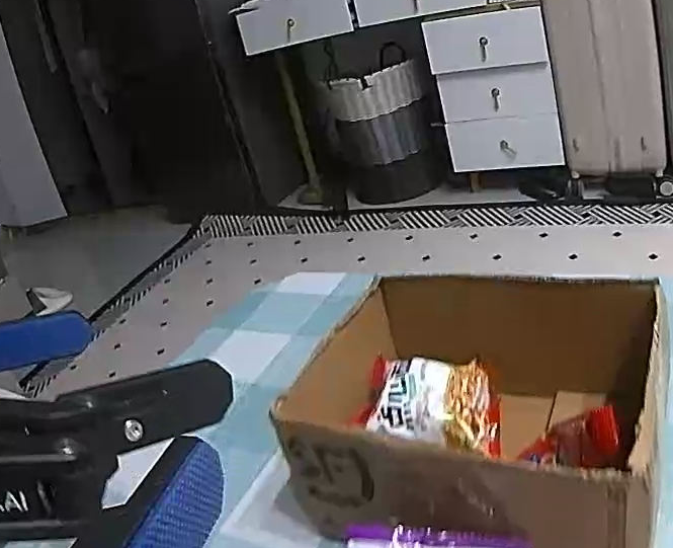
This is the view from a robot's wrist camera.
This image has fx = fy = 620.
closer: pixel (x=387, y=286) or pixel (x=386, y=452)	Pixel (x=386, y=452)
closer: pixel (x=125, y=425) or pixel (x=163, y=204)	Pixel (x=125, y=425)
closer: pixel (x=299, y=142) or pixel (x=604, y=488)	Pixel (x=604, y=488)
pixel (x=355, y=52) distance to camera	213.4 centimetres
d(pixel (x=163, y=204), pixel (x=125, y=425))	242.8 centimetres
